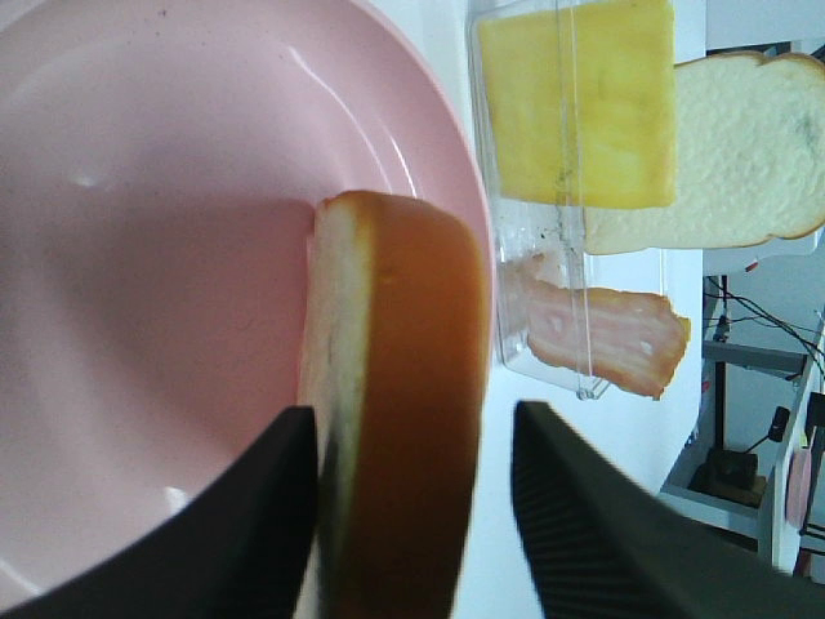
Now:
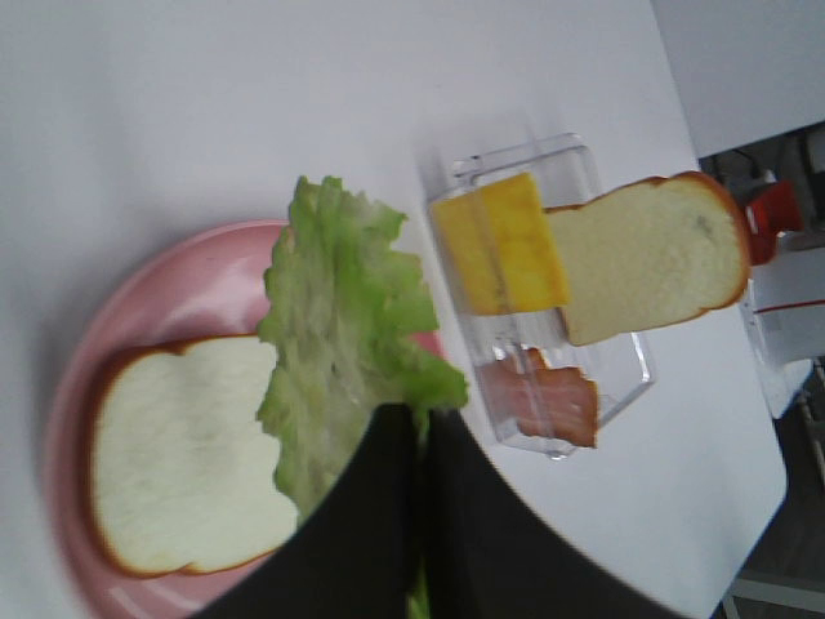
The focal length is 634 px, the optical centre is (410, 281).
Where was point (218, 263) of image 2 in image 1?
[180, 26]
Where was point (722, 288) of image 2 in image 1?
[804, 214]
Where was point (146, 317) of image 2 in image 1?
[29, 103]
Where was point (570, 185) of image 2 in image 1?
hidden
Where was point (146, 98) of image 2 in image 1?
out of view
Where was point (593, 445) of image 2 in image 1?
[658, 397]
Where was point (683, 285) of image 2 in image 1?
[756, 201]
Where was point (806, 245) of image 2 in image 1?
hidden
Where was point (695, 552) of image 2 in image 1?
hidden
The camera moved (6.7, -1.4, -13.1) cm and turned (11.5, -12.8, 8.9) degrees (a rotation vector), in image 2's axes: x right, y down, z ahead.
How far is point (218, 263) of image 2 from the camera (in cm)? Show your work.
Match in image 1: (180, 26)
Lens distortion: small
Without the rotation = (180, 26) rotated by (-11.5, 12.8, -8.9) degrees = (315, 198)
Parallax in x = 315 - 218 = 97 px
Pixels from centre = 315 - 410 = -95 px
Depth = (focal length * move right - pixels from centre * move ahead) / parallax = (634 * 6.7 - (-95) * (-13.1)) / 97 = (4247.8 - 1244.5) / 97 = 3003.3 / 97 = 31.0 cm
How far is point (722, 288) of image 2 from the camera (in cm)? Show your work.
Match in image 1: (804, 214)
Lens distortion: small
Without the rotation = (804, 214) rotated by (-11.5, 12.8, -8.9) degrees = (1020, 258)
Parallax in x = 1020 - 722 = 298 px
Pixels from centre = 1020 - 410 = 610 px
Depth = (focal length * move right - pixels from centre * move ahead) / parallax = (634 * 6.7 - 610 * (-13.1)) / 298 = (4247.8 - (-7991)) / 298 = 12238.8 / 298 = 41.1 cm
